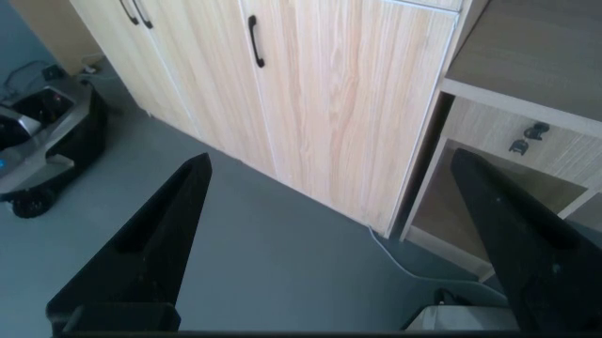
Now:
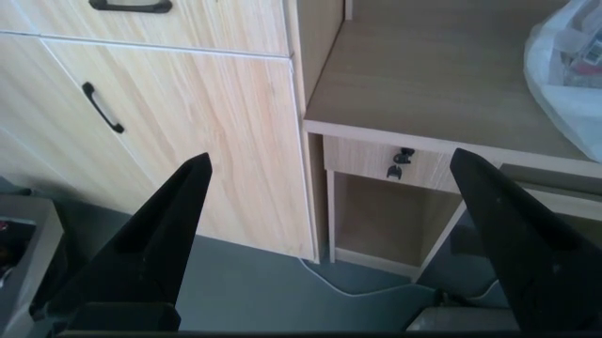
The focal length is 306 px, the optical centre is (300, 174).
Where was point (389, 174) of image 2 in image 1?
[512, 148]
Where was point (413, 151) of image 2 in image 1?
[548, 128]
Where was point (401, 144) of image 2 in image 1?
[540, 117]
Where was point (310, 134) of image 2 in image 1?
[442, 95]
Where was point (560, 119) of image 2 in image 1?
out of view
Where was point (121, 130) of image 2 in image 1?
[262, 65]
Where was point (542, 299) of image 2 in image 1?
on the gripper
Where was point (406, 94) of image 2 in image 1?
[553, 74]
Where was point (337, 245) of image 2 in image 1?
[413, 223]
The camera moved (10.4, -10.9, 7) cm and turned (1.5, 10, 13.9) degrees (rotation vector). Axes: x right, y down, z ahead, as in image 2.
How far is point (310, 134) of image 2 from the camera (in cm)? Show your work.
Same point in image 1: (442, 95)
Lens distortion: small
With the camera's turn undone = (442, 95) rotated by (-1.5, -10, -13.9) degrees = (361, 84)
Shift in x = 361 − 310 = 51 px
Pixels from centre = 361 − 300 = 61 px
Depth = (focal length × move right − pixels from centre × move ahead) / shift = (306 × 10.4 − 61 × 7) / 51 = (3182.4 − 427) / 51 = 2755.4 / 51 = 54.0 cm
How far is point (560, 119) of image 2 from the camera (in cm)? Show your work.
Same point in image 1: out of view, so can't triangulate
Estimated depth ≈ 41.9 cm
